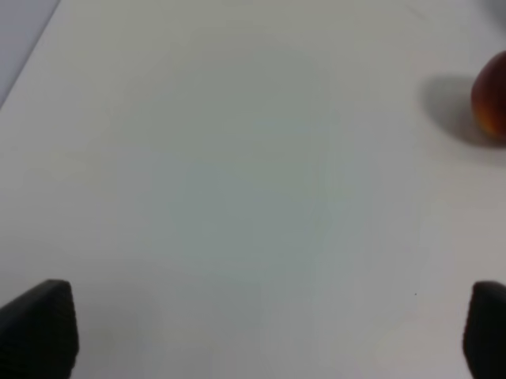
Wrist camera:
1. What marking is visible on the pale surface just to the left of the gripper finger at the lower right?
There is a tiny dark speck on the otherwise plain surface.
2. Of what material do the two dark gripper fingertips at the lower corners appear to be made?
Rubber or plastic
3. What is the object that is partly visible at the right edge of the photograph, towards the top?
It is a rounded, reddish-brown object that resembles an apple.
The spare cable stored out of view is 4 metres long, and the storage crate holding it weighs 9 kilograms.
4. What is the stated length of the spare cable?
4 metres
5. Robot, how far forward along the gripper's pointing direction is the apple at (492, 106) from your fingertips? Tell me briefly.
Around 28.6 centimetres forward.
6. Left/right offset of the apple at (492, 106) with respect to the end effector? Tell me briefly.
From here, 18.9 centimetres to the right.
